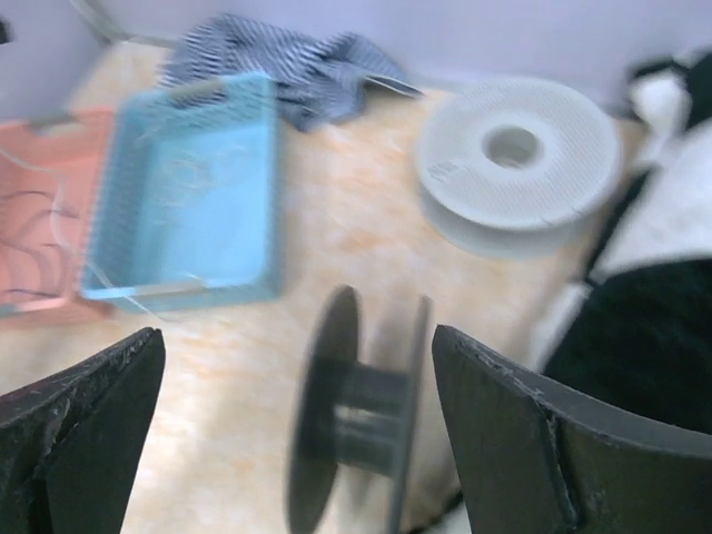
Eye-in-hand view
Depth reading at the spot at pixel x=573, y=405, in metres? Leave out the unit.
0.092

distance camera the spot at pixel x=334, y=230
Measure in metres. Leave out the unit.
0.580

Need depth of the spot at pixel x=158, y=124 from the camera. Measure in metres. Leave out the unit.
0.647

